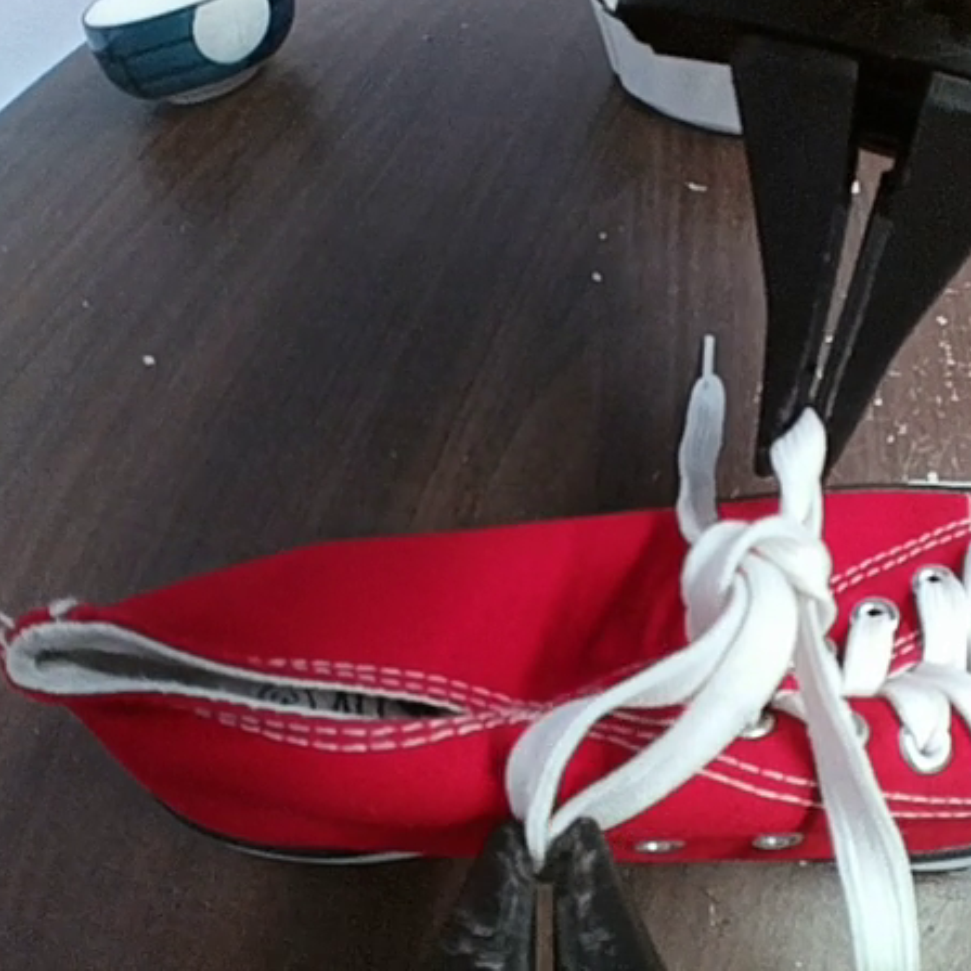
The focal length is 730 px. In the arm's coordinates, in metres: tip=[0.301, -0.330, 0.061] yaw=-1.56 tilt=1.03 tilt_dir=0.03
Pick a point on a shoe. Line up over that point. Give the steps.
Shoe: pixel (891, 679)
Going straight down, the gripper lands at: (545, 850)
Gap right in the picture ≈ 0.060 m
Gap up in the picture ≈ 0.026 m
Picture right, in the arm's axes = (cos(yaw), sin(yaw)) = (cos(-1.56), sin(-1.56)) = (0.011, -1.000)
Picture up, in the arm's axes = (-sin(yaw), cos(yaw)) = (1.000, 0.011)
Move = gap right × picture right + gap up × picture up = 0.060 × (0.011, -1.000) + 0.026 × (1.000, 0.011) = (0.027, -0.060) m
Goal = tip + move = (0.301, -0.330) + (0.027, -0.060) = (0.328, -0.390) m
Length of the move = √(0.027² + (-0.060)²) = 0.066 m
Lined up before moving (within 0.02 m)? 0.066 ≥ 0.02, so no
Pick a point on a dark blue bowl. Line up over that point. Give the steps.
Dark blue bowl: pixel (183, 33)
Going straight down, the gripper lands at: (545, 850)
Gap right in the picture ≈ -0.165 m
Gap up in the picture ≈ 0.307 m
Picture right, in the arm's axes = (cos(yaw), sin(yaw)) = (cos(-1.56), sin(-1.56)) = (0.011, -1.000)
Picture up, in the arm's axes = (-sin(yaw), cos(yaw)) = (1.000, 0.011)
Move = gap right × picture right + gap up × picture up = -0.165 × (0.011, -1.000) + 0.307 × (1.000, 0.011) = (0.305, 0.168) m
Goal = tip + move = (0.301, -0.330) + (0.305, 0.168) = (0.606, -0.162) m
Length of the move = √(0.305² + 0.168²) = 0.348 m
Lined up before moving (within 0.02 m)? 0.348 ≥ 0.02, so no
